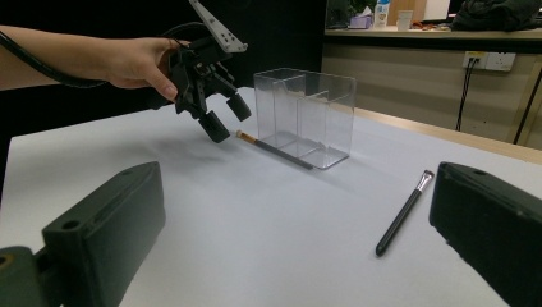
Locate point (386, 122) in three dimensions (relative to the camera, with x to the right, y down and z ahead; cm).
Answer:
(21.7, -5.8, 51.8)

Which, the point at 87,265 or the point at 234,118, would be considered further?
the point at 234,118

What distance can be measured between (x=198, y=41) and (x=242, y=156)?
0.157 m

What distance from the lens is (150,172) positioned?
81mm

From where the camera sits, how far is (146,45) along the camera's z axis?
1.110ft

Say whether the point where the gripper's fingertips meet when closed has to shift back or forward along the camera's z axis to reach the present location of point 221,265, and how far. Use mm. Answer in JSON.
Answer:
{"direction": "forward", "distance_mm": 102}

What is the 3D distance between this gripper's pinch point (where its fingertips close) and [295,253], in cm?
13.2

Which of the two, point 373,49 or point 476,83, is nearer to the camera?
point 476,83

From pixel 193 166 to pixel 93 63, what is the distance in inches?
6.64

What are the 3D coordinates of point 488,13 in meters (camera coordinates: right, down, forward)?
(0.890, -0.569, 1.125)

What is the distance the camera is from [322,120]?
1.008 feet

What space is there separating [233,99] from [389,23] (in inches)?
75.68

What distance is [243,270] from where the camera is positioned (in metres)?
0.208

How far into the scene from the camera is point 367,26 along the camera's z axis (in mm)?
1847

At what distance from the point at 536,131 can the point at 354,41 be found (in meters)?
0.939

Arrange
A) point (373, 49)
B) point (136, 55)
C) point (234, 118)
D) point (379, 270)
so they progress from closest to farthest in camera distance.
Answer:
point (379, 270) → point (136, 55) → point (234, 118) → point (373, 49)

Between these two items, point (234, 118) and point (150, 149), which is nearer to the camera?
point (150, 149)

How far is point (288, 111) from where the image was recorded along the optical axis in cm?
34.2

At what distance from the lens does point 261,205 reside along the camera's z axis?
0.280 m

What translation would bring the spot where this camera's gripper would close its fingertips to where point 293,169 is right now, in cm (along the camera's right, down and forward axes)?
(1.9, 1.4, 22.9)

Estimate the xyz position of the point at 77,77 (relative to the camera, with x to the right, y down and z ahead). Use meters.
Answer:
(-0.233, -0.091, 0.332)

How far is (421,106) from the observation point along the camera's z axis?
4.701ft

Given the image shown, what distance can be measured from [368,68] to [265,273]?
1.581 metres

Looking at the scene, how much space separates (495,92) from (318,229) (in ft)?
4.555

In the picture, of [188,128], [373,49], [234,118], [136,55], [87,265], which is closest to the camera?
[87,265]

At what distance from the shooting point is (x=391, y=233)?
8.97 inches

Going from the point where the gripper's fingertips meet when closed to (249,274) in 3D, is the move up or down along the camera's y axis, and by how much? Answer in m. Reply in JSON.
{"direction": "down", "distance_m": 0.083}
